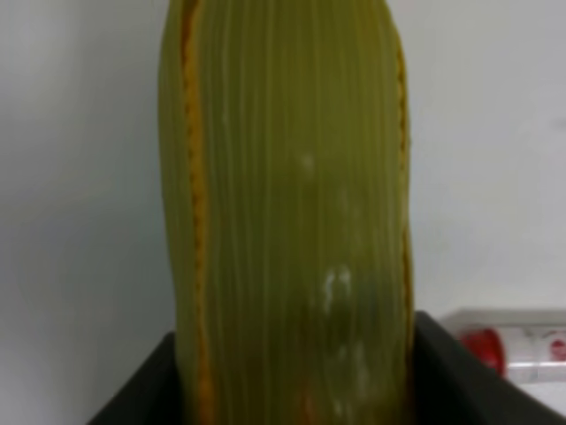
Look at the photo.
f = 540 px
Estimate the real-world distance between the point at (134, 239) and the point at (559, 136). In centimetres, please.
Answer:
11.9cm
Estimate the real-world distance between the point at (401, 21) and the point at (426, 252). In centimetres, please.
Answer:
6.4cm
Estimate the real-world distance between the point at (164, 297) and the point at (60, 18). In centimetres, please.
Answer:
7.7cm
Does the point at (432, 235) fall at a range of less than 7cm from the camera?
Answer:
no
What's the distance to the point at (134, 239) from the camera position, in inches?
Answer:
5.5in
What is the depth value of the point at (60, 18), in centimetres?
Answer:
14.0cm
